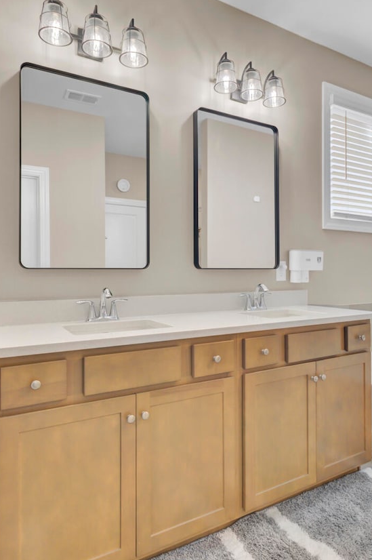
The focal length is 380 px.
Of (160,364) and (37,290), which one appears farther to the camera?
(37,290)

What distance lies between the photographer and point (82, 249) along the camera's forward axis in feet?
6.04

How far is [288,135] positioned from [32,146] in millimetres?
1613

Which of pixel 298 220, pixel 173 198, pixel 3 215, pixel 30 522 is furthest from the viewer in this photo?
pixel 298 220

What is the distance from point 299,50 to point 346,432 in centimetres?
241

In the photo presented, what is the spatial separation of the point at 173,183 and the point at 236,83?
732 millimetres

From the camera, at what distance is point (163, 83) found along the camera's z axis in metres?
2.08

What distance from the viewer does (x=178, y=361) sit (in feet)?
4.80

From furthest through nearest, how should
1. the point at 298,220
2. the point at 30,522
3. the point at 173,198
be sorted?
1. the point at 298,220
2. the point at 173,198
3. the point at 30,522

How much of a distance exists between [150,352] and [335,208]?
1.96 metres

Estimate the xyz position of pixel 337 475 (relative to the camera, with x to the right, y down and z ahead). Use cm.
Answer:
(78, 101, 195)

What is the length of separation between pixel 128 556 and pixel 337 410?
115 cm

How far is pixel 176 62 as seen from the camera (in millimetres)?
2119

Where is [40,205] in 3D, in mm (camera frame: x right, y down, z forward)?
(-657, -338, 1751)

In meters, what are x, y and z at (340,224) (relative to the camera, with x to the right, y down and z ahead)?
(1.12, -0.41, 2.75)

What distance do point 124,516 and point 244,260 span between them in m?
1.47

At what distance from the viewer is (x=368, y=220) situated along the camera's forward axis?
9.60 ft

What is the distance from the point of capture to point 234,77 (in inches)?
84.3

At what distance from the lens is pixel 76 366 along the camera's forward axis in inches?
50.6

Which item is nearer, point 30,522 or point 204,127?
point 30,522

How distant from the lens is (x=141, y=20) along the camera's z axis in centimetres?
203

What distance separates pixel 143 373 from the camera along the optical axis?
1394 mm

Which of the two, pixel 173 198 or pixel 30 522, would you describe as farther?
pixel 173 198
